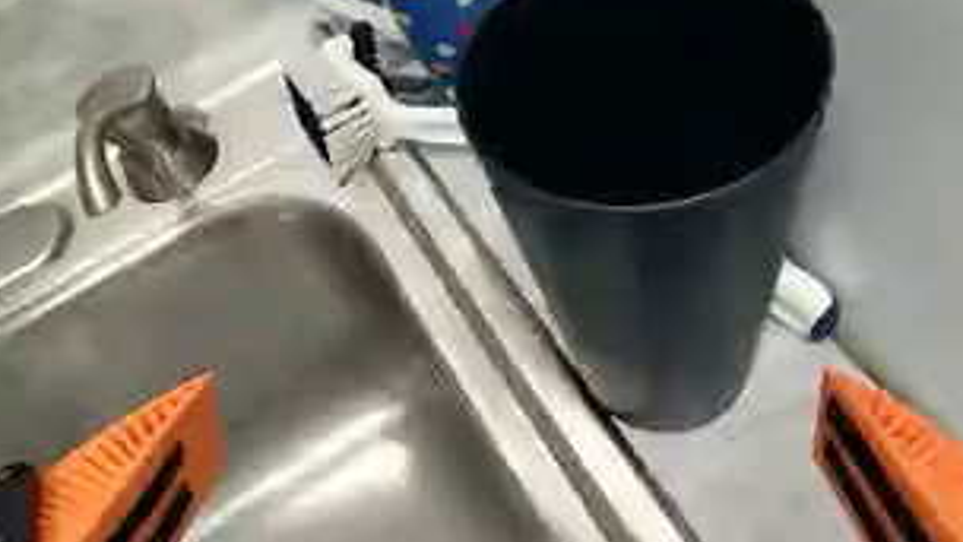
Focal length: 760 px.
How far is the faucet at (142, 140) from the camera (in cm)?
40.8
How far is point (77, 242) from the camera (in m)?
0.412
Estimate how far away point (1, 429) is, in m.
0.421
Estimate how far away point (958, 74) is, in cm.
18.3
